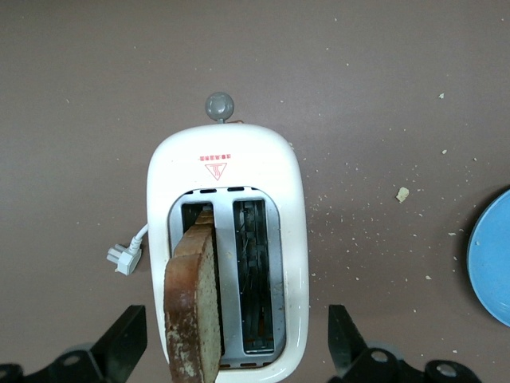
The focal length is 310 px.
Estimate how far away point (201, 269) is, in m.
0.20
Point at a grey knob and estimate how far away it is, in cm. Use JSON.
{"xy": [220, 103], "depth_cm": 25.3}
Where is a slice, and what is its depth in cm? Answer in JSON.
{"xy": [190, 305], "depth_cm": 17.6}
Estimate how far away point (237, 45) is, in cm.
38.7
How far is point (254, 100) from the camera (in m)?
0.39
